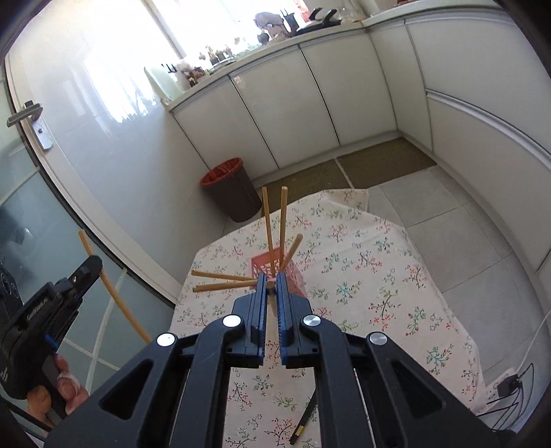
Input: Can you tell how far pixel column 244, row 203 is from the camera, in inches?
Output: 45.1
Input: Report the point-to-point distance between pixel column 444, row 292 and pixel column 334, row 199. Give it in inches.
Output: 18.1
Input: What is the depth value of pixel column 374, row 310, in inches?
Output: 12.6
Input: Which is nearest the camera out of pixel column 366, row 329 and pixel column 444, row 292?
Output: pixel column 366, row 329
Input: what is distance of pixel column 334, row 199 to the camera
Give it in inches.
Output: 23.1
